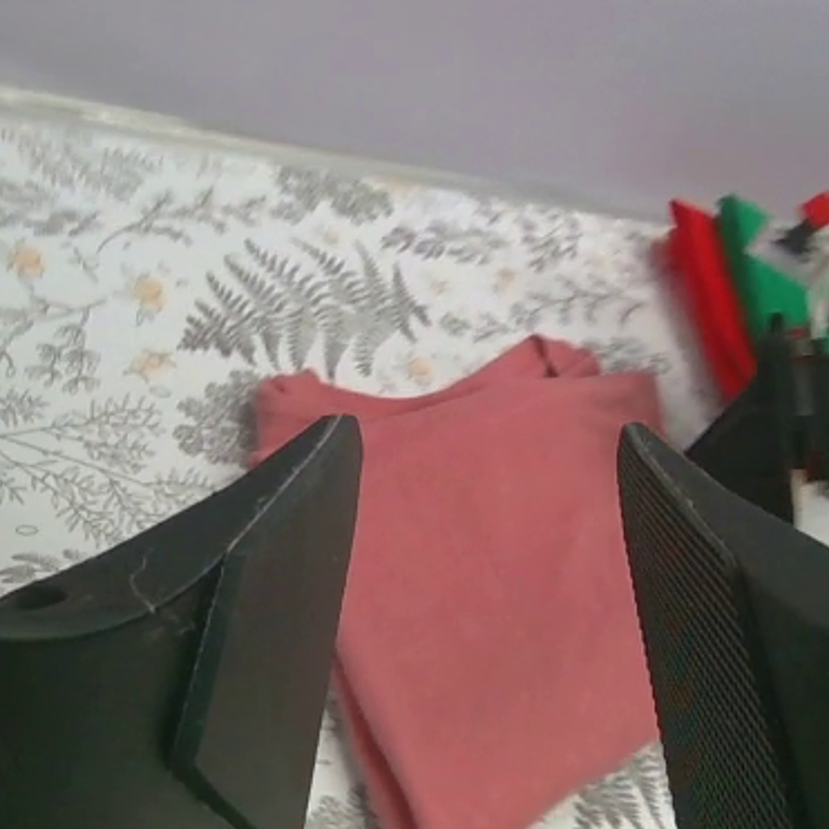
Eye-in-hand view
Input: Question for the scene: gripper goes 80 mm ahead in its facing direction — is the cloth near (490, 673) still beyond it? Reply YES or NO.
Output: NO
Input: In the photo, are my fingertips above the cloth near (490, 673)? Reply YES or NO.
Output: YES
